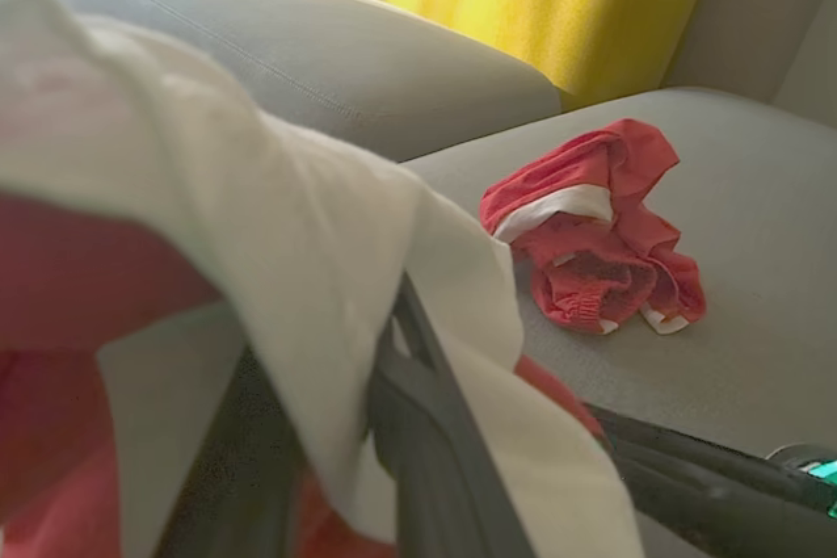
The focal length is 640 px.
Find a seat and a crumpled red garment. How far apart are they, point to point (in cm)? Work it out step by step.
Seat: pixel (785, 271), depth ≈ 58.2 cm
Crumpled red garment: pixel (594, 244), depth ≈ 46.6 cm
Difference in the image plane ≈ 22.4 cm
Depth difference = 58.2 - 46.6 = 11.6 cm
Straight-line distance = √(difference in the image plane² + depth difference²) = √(22.4² + 11.6²) = 25.2 cm
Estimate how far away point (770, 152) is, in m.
0.830
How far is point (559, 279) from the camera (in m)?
0.465
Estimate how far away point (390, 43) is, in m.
1.004
